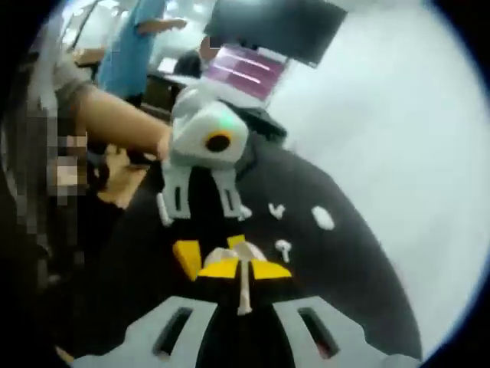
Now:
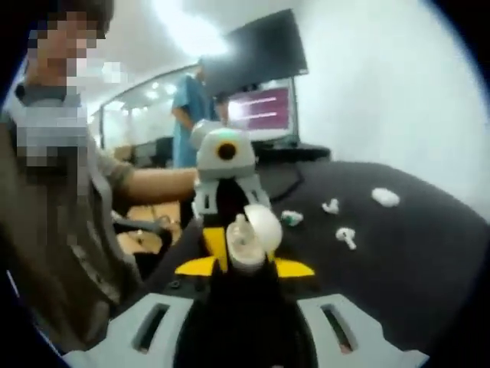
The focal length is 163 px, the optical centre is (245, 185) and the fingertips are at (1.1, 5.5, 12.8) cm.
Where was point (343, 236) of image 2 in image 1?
[281, 248]
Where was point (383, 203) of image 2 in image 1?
[319, 223]
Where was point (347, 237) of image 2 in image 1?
[284, 250]
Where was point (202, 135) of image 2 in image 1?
[194, 108]
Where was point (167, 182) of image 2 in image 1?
[123, 122]
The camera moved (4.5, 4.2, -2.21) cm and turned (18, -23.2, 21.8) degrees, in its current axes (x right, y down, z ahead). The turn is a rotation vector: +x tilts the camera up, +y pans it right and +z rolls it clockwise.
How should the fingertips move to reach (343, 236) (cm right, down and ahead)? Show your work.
Match in image 1: (281, 248)
Lens distortion: too large to triangulate
Depth by eye ≈ 15.2 cm
Right of the camera ≈ 10.9 cm
Down from the camera ≈ 5.8 cm
Offset = (right, down, depth) - fingertips = (10.9, 5.8, 15.2) - (1.1, 5.5, 12.8) = (9.8, 0.3, 2.4) cm
Is that point where the fingertips would close? no
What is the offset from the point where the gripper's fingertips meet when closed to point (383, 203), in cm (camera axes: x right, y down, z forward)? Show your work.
Match in image 1: (319, 223)
Lens distortion: too large to triangulate
Depth by eye ≈ 21.1 cm
Right of the camera ≈ 24.4 cm
Down from the camera ≈ 3.3 cm
Offset = (right, down, depth) - fingertips = (24.4, 3.3, 21.1) - (1.1, 5.5, 12.8) = (23.3, -2.2, 8.3) cm
Is that point where the fingertips would close? no
